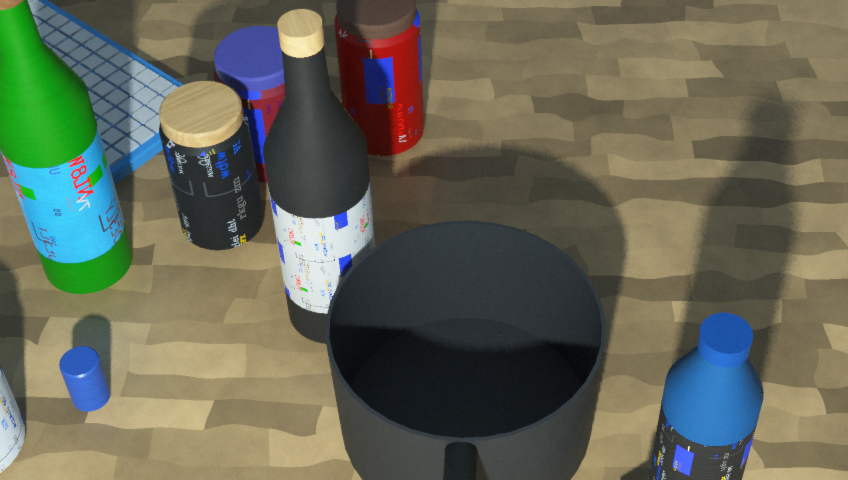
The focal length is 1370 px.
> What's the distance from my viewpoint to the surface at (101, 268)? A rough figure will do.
114 cm
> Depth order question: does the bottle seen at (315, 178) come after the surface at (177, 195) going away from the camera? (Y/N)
N
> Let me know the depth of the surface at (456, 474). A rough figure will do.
89 cm
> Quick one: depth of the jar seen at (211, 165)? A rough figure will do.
110 cm
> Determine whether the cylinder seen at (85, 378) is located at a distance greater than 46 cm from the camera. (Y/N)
Y
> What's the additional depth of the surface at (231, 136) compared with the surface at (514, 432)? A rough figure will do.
19 cm
